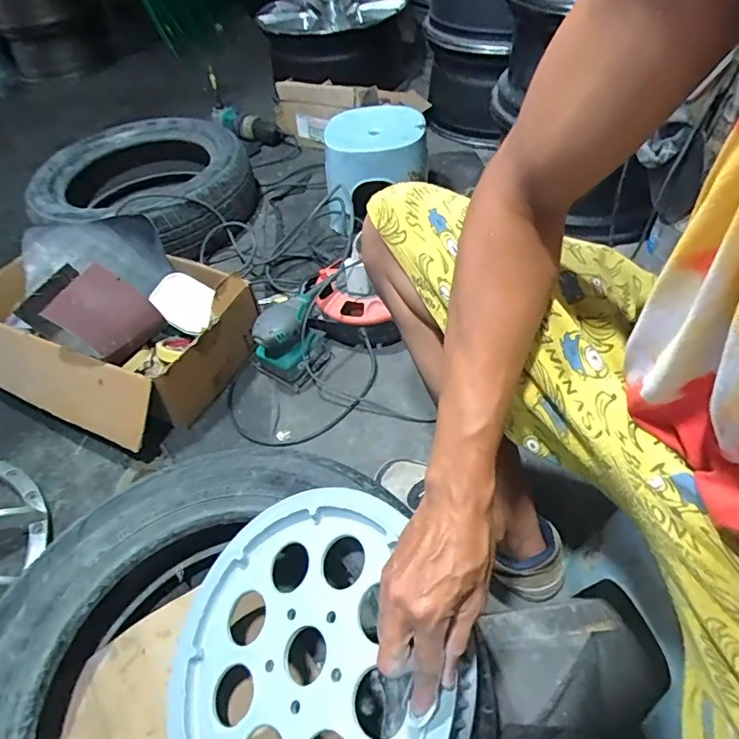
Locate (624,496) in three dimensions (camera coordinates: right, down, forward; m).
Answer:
(0.188, 0.093, 0.364)

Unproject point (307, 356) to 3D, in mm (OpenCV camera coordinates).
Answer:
(-111, -23, 886)

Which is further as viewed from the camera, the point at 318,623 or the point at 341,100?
the point at 341,100

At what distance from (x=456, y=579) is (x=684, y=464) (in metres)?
0.17

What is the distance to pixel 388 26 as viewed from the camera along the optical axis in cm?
163.7

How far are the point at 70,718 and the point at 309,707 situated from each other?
0.30 meters

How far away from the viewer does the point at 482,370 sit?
369mm

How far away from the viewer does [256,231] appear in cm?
119.2

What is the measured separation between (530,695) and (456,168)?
3.926 ft

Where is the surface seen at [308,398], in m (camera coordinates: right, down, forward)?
(-0.107, 0.051, 0.873)

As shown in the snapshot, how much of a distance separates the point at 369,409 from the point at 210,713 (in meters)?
0.47

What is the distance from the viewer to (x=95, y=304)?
0.80 metres

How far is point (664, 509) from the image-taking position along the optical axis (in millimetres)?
323

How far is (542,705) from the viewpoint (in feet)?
1.78

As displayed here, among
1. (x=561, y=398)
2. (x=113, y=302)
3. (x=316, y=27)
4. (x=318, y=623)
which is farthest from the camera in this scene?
(x=316, y=27)

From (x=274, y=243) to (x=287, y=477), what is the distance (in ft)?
2.39

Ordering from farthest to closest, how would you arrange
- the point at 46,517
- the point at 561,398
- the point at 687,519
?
the point at 46,517 → the point at 561,398 → the point at 687,519

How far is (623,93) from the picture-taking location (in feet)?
0.80

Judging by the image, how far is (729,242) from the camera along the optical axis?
0.689 feet

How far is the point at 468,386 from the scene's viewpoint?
1.217 ft

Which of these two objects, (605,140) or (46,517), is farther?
(46,517)

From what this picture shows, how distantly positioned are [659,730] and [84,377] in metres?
0.88

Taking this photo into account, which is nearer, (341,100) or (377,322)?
(377,322)
